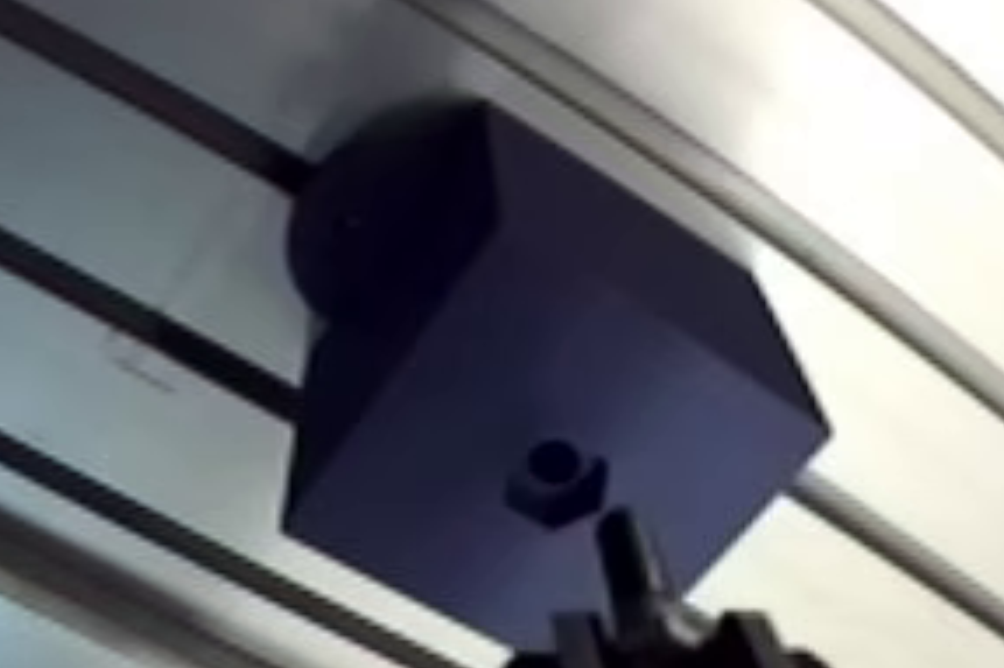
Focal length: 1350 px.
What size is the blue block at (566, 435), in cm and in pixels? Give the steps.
Real size ≈ 11.2 cm
Opposite edges: (287, 247), (728, 545)
Size in pixels = sqrt((728 - 287)^2 + (545 - 247)^2) = 532 px
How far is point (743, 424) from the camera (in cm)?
23.8
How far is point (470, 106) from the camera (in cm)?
27.4
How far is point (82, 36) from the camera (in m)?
0.27
